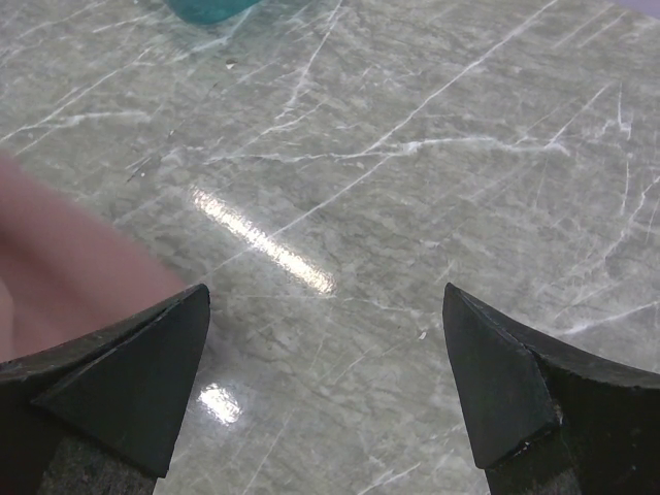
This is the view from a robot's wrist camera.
pixel (x=471, y=289) distance from lens ... 14.1 inches
d_depth(pixel (x=330, y=420), pixel (x=503, y=467)) ... 9.4 inches
pixel (x=549, y=417)-pixel (x=589, y=161) closer to camera ... pixel (x=549, y=417)
pixel (x=145, y=428) distance from viewpoint ... 4.0 inches
pixel (x=628, y=178) depth from viewpoint ... 14.8 inches
